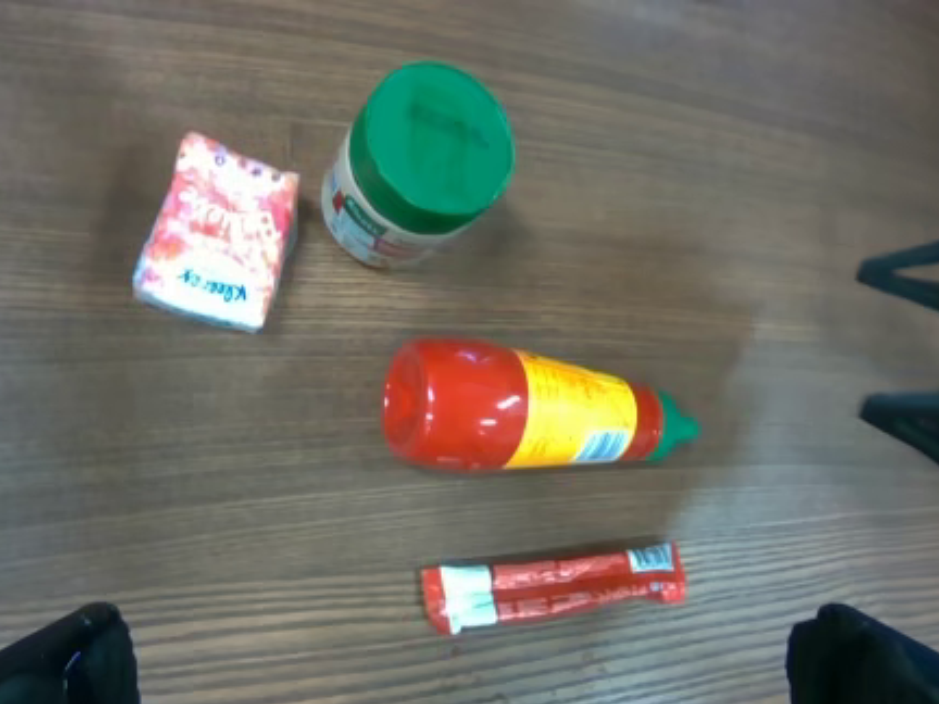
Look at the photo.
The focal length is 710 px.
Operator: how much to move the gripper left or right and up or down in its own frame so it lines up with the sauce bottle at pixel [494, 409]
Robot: right: 1.0 centimetres, down: 7.0 centimetres
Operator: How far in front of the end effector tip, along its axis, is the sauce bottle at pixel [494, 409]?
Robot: 20.3 centimetres
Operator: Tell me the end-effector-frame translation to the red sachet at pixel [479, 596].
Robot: right: 0.4 centimetres, down: 17.2 centimetres, forward: 19.8 centimetres
